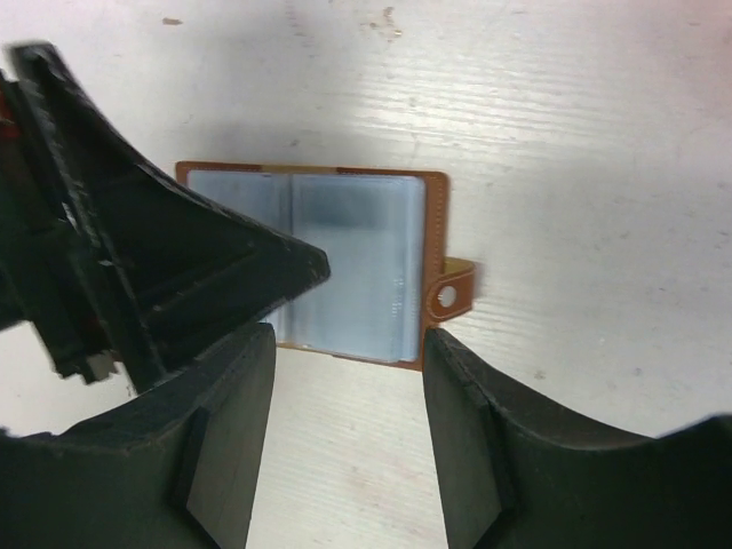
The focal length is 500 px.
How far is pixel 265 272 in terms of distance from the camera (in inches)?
7.24

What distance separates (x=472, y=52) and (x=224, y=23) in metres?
0.135

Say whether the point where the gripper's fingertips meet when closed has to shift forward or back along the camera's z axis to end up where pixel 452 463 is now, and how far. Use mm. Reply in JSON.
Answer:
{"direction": "back", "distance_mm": 46}

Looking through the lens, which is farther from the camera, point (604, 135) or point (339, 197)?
point (339, 197)

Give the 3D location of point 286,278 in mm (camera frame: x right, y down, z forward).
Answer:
(-30, 2, 190)

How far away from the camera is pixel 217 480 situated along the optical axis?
0.086m

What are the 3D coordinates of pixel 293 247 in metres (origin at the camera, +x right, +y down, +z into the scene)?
(-0.028, -0.010, 0.190)

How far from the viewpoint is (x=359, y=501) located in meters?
0.299

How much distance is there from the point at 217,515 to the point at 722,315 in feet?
0.741

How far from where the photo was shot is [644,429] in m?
0.238

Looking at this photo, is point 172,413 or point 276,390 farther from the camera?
point 276,390

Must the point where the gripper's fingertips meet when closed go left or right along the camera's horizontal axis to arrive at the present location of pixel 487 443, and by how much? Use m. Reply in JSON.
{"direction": "right", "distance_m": 0.025}

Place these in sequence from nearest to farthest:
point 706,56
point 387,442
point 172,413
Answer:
point 172,413 < point 706,56 < point 387,442

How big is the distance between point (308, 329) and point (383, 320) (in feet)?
0.147

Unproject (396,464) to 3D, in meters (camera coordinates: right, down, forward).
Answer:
(0.017, 0.110, 0.286)

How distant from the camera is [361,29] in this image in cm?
24.3

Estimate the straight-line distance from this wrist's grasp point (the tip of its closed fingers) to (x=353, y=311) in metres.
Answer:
0.113

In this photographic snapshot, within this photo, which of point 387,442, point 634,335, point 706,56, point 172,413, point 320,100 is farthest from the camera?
point 387,442

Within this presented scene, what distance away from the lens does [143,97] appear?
0.954 ft

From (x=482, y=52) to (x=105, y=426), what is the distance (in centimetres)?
21.9

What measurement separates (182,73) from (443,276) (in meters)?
0.186

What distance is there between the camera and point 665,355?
0.750 ft

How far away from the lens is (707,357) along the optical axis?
0.223 m

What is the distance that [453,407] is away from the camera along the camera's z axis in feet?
0.331

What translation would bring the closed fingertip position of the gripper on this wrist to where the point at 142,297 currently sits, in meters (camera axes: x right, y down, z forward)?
(-0.064, -0.011, 0.004)

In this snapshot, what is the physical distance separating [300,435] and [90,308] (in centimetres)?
18.8

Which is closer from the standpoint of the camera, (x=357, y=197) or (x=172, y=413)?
(x=172, y=413)
